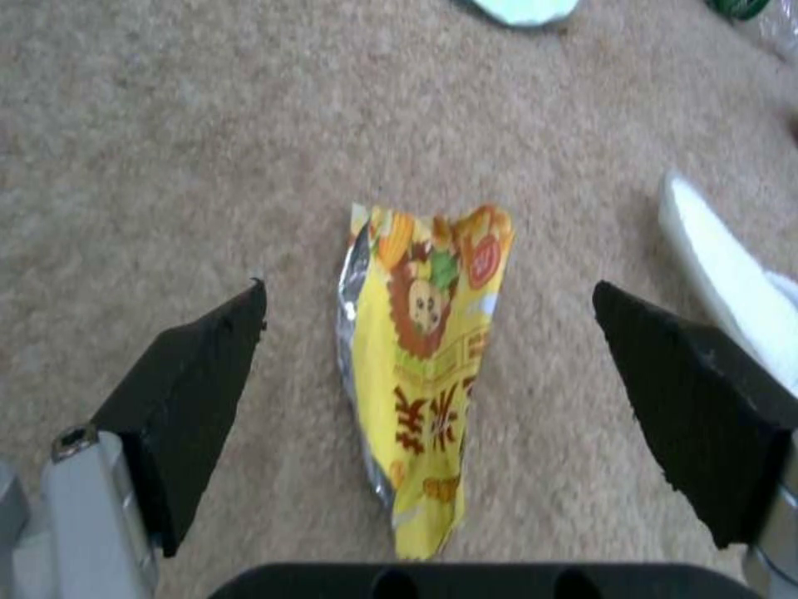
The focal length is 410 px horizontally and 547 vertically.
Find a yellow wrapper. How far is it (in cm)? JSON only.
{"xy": [425, 374], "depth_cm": 16.3}
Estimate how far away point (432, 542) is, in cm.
13.8
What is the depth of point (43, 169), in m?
0.15
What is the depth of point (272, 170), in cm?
19.2
